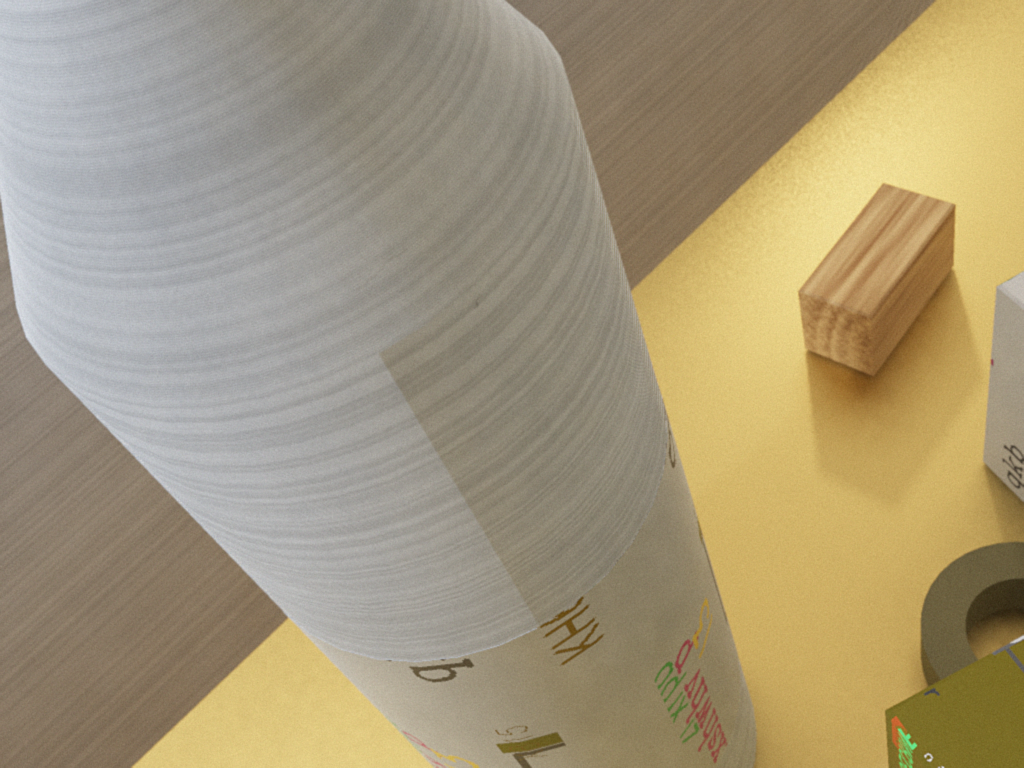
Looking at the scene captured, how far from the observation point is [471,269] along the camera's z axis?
0.459ft

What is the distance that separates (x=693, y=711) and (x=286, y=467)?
5.72 inches

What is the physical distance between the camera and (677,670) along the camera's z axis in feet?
0.792

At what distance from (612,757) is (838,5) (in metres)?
0.779

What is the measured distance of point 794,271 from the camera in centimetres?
43.2

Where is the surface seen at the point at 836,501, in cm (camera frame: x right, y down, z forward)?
(10.7, 3.9, 36.8)

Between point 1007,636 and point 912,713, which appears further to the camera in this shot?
point 1007,636

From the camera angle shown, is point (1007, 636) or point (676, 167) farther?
point (676, 167)

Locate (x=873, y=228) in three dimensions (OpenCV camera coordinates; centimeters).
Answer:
(12.6, -5.4, 39.0)

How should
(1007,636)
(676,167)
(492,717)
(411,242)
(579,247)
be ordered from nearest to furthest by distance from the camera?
(411,242), (579,247), (492,717), (1007,636), (676,167)

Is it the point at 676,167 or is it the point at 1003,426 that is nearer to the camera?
the point at 1003,426

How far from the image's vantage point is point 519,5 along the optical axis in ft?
2.169

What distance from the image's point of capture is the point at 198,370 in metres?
0.138

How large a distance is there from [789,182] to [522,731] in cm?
30.3

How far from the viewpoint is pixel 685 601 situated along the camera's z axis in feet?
0.766

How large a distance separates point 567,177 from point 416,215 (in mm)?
26

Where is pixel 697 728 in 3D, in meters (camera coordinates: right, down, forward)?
(0.044, 0.082, 0.266)

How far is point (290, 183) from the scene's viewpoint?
0.130 metres

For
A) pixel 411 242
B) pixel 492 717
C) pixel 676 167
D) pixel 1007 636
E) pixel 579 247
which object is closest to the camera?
pixel 411 242

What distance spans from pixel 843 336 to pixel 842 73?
0.619 metres

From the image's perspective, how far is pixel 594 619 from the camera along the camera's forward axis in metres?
0.204

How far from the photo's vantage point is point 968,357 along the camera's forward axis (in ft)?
1.270
